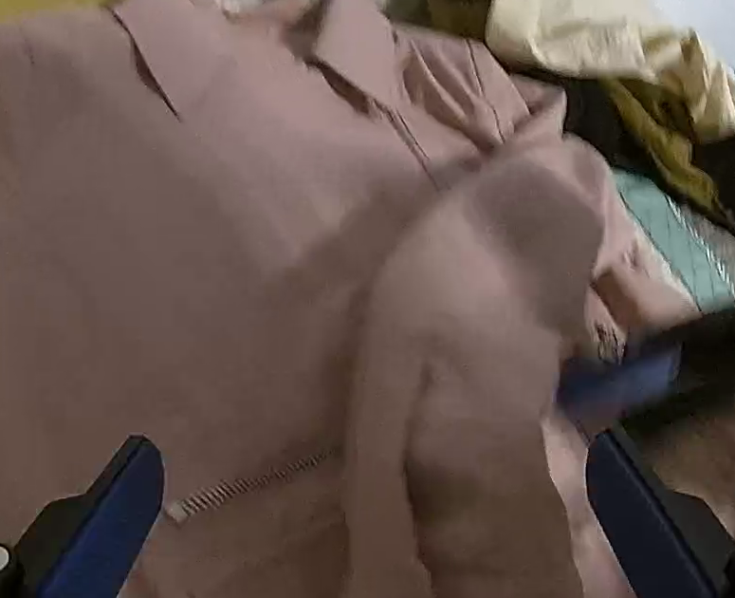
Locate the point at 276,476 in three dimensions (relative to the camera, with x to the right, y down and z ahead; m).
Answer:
(-0.030, 0.060, 0.189)

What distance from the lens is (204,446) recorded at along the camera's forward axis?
7.21 inches

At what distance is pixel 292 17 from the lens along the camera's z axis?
396 millimetres

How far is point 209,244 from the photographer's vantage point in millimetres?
223

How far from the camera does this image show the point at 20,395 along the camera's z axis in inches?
6.19

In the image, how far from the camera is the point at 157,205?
223mm

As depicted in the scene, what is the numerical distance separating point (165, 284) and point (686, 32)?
1.454ft

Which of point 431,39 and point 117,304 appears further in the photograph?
point 431,39

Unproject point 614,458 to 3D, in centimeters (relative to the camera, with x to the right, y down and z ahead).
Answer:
(4.4, 2.9, 9.5)

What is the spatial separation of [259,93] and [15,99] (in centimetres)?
14.2

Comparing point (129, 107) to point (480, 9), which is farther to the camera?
point (480, 9)

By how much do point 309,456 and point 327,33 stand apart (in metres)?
0.289

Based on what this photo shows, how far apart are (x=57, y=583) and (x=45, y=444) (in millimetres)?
104

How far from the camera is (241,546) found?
0.169 m

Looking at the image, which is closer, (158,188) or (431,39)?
(158,188)

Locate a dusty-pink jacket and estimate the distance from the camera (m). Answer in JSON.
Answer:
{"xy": [179, 235], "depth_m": 0.218}

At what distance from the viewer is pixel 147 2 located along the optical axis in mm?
298

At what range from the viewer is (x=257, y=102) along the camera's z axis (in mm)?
309
